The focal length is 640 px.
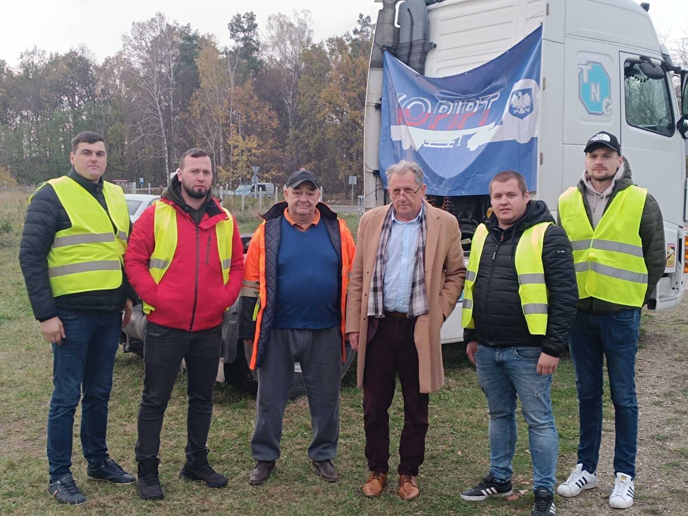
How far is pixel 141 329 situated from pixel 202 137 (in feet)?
126

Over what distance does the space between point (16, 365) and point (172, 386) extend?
3536mm

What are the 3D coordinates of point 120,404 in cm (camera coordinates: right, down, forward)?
(-181, 118, 514)

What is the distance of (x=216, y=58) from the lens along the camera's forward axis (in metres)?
39.5

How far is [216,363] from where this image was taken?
3756 millimetres

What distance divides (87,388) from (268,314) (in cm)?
113

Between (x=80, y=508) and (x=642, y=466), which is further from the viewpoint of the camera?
(x=642, y=466)

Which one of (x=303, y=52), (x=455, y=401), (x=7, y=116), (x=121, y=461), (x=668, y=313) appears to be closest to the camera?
(x=121, y=461)

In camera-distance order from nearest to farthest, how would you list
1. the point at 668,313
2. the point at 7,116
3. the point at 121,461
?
the point at 121,461, the point at 668,313, the point at 7,116

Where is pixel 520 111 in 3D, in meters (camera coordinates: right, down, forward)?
(1.65, -1.37, 5.97)

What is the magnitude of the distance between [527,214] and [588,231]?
48 centimetres

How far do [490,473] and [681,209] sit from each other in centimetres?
455

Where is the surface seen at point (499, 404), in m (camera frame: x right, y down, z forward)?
(0.85, 0.81, 3.50)

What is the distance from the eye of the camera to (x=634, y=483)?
3.68 metres

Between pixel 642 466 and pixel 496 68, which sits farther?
pixel 496 68

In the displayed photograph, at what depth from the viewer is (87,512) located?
335 cm

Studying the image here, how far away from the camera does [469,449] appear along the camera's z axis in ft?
14.2

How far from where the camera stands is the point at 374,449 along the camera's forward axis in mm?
3709

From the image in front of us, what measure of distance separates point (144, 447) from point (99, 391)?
42cm

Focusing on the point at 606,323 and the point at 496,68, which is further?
the point at 496,68

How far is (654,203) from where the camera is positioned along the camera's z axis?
3477 millimetres

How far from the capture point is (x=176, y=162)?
48000mm

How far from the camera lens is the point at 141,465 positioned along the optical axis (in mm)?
3611
